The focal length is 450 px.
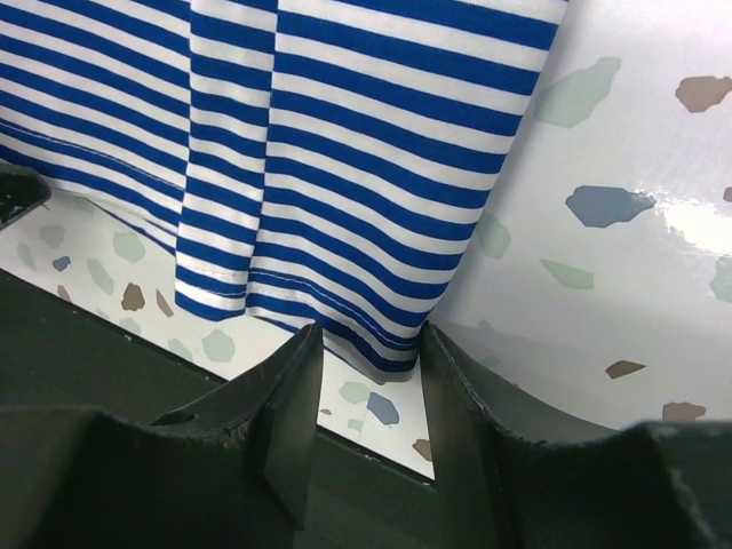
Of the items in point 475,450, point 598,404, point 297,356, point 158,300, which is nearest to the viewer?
point 475,450

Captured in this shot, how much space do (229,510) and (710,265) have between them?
0.390 feet

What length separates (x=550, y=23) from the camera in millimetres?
97

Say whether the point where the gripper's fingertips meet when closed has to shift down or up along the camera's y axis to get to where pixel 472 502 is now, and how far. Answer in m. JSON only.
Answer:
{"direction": "down", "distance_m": 0.018}

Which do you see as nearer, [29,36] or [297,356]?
[297,356]

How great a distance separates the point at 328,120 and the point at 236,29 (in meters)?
0.032

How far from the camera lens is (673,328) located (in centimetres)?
11.9

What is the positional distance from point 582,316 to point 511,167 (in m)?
0.047

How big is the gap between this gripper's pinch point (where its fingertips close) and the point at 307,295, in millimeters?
25

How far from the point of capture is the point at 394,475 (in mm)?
185

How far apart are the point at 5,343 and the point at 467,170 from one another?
0.305m

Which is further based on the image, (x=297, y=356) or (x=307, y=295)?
(x=307, y=295)

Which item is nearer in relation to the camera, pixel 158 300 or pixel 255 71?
pixel 255 71

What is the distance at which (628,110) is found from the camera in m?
0.103

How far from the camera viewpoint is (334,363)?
174mm

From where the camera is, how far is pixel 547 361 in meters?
0.138

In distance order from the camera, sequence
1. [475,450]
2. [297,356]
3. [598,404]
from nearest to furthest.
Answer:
[475,450] → [297,356] → [598,404]

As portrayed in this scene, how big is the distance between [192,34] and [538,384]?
14.1 cm

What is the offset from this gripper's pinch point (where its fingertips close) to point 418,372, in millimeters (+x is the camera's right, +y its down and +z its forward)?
(16, 14, 9)

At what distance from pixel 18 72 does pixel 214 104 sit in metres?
0.097

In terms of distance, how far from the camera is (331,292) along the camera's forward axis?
0.479ft

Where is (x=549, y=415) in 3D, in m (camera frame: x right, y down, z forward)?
(0.029, 0.022, 0.075)

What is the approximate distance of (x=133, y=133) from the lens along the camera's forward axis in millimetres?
159

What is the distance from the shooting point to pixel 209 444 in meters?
0.050

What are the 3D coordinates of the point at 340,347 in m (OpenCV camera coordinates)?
(-0.012, 0.023, 0.156)

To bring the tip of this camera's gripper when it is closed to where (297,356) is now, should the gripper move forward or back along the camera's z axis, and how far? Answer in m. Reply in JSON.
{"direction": "back", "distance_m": 0.039}

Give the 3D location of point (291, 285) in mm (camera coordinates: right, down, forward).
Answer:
(-28, 1, 151)
